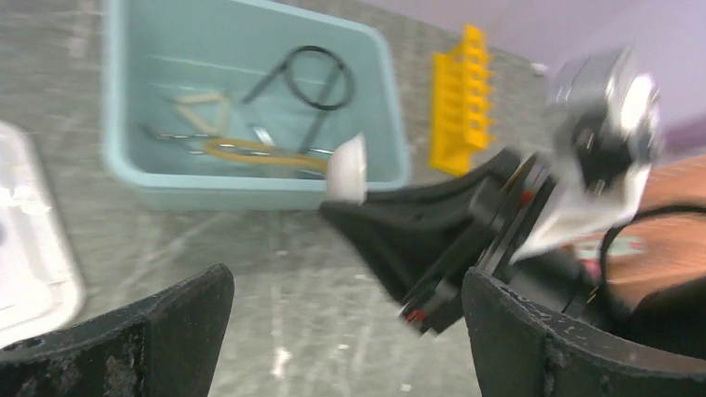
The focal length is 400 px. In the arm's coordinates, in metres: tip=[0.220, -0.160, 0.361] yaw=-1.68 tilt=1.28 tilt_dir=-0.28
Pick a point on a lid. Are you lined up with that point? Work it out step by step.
Lid: at (24, 287)
Spot straight below the gripper: (205, 336)
Gap right in the picture ≈ -0.169 m
Gap up in the picture ≈ 0.038 m
Picture right, in the arm's axes = (cos(yaw), sin(yaw)) = (cos(-1.68), sin(-1.68)) = (-0.109, -0.994)
Picture up, in the arm's axes = (-sin(yaw), cos(yaw)) = (0.994, -0.109)
Move = gap right · picture right + gap up · picture up = -0.169 · (-0.109, -0.994) + 0.038 · (0.994, -0.109) = (0.056, 0.164) m
New position = tip + move = (0.220, -0.160) + (0.056, 0.164) = (0.276, 0.004) m
Length of the move = √(0.056² + 0.164²) = 0.173 m
Lined up (within 0.02 m)? 0.173 ≥ 0.02, so no
